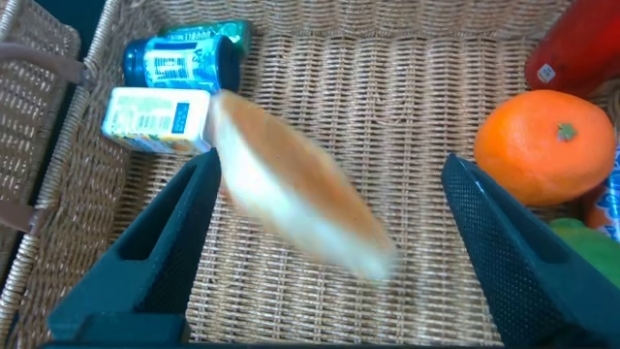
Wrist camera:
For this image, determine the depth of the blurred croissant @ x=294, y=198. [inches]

8.6 inches

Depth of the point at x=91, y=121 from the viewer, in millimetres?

226 millimetres

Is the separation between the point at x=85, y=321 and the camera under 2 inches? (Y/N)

N

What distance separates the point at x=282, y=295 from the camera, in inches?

9.1 inches

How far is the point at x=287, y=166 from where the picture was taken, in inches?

9.0 inches

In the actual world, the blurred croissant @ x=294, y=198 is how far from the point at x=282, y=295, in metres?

0.074 metres

